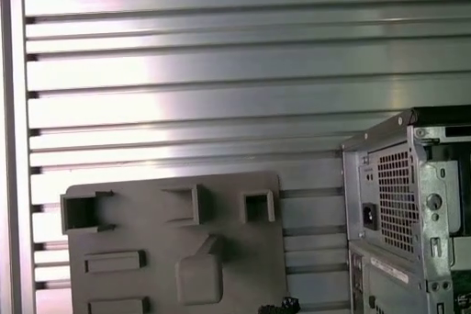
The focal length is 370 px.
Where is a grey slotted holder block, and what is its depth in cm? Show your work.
Pixel: (140, 231)
Edge pixels: (72, 287), (284, 270)
Size in the image = sqrt((284 - 72)**2 + (287 - 270)**2) = 213 px
Actual size ~ 21.7 cm
Depth = focal length * actual size / size in the image = 370 * 21.7 / 213 = 37.7 cm
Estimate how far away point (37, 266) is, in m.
0.375
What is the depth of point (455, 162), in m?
0.215
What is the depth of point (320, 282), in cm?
38.0
